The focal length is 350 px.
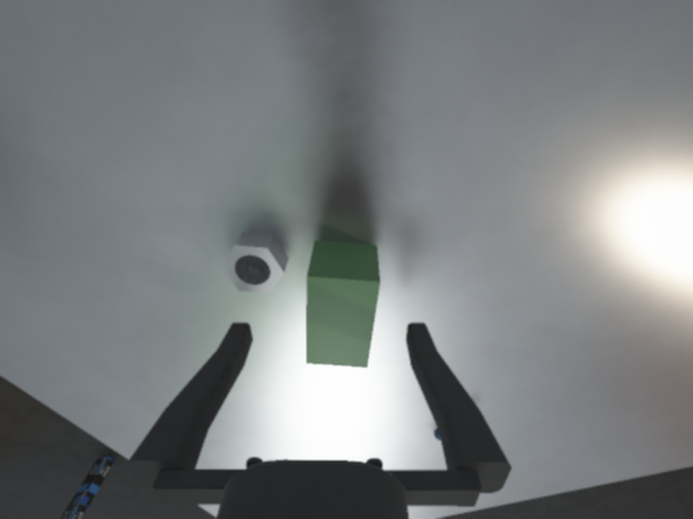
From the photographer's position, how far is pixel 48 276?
7.36 inches

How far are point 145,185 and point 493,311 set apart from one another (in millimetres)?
184

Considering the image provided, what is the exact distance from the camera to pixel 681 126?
0.456 ft

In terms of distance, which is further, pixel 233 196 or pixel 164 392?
pixel 164 392

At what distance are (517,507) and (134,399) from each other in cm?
225.7

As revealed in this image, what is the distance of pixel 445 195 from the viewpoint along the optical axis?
15.7 cm

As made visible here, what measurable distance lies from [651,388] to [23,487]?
2.775 m

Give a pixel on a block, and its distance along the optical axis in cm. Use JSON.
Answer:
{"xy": [341, 303], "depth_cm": 15.2}

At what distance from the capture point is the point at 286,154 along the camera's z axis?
14.9 centimetres

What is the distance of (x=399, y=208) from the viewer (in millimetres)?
161

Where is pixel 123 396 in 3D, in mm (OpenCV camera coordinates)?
(-151, 93, 239)

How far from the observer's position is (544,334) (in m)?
0.199

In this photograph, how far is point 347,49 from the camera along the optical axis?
129mm

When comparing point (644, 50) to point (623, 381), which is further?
point (623, 381)

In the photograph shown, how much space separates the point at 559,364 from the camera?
0.691ft

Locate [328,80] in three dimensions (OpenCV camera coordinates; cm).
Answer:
(-0.7, -6.8, 13.4)

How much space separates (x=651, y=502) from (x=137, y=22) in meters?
2.650
